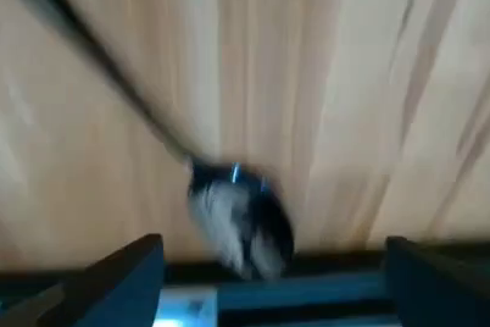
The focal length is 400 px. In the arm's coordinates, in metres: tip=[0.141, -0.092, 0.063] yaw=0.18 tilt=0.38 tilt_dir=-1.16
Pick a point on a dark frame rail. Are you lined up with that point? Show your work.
Dark frame rail: at (254, 291)
Spot straight below the gripper: (248, 108)
Gap right in the image ≈ 0.003 m
Gap up in the image ≈ -0.106 m
Image right, in the arm's axes = (cos(yaw), sin(yaw)) = (cos(0.18), sin(0.18)) = (0.984, 0.179)
Image up, in the arm's axes = (-sin(yaw), cos(yaw)) = (-0.179, 0.984)
Move = gap right × image right + gap up × image up = 0.003 × (0.984, 0.179) + (-0.106) × (-0.179, 0.984) = (0.022, -0.104) m
Goal = tip + move = (0.141, -0.092) + (0.022, -0.104) = (0.163, -0.196) m
Length of the move = √(0.022² + (-0.104)²) = 0.106 m
Lined up (within 0.02 m)? 0.106 ≥ 0.02, so no
